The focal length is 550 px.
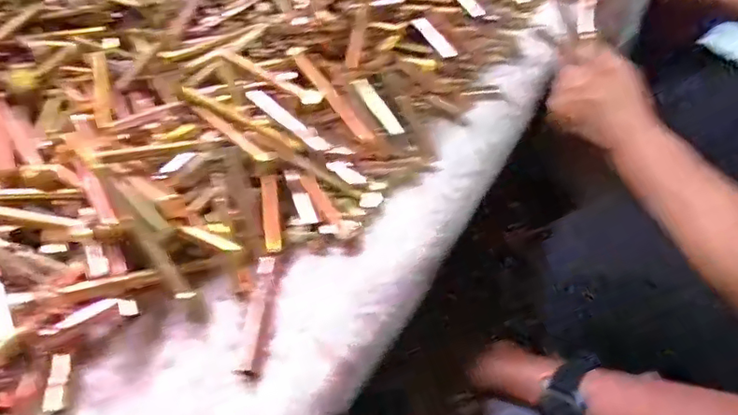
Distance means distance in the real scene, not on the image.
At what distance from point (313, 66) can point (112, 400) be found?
0.923 feet

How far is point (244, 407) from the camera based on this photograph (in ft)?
1.057

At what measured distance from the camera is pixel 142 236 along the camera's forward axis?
0.352 m

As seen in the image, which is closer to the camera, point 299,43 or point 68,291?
point 68,291

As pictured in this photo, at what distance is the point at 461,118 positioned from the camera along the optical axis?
1.639ft

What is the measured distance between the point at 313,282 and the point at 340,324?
37mm

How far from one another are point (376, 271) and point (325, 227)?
49mm

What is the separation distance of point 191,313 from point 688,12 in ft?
2.808

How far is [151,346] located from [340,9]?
318mm

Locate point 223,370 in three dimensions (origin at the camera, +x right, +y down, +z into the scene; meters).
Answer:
(-0.090, 0.101, 0.337)

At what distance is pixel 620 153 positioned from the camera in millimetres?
473

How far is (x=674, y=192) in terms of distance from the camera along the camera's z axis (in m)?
0.440

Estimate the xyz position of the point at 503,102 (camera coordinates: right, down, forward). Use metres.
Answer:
(0.125, -0.098, 0.507)

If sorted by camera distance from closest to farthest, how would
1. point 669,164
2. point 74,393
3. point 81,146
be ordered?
point 74,393
point 81,146
point 669,164

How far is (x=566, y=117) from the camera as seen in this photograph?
1.667ft

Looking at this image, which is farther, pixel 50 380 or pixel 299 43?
pixel 299 43

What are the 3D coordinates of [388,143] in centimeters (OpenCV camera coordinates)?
(1.5, -5.2, 44.0)

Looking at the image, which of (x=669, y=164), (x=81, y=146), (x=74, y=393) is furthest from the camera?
(x=669, y=164)

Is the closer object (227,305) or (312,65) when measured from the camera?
(227,305)

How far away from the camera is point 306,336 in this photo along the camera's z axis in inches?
13.89

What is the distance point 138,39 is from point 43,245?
0.623ft

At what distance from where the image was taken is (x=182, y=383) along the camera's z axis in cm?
33.4

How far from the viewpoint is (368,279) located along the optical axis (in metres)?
0.380
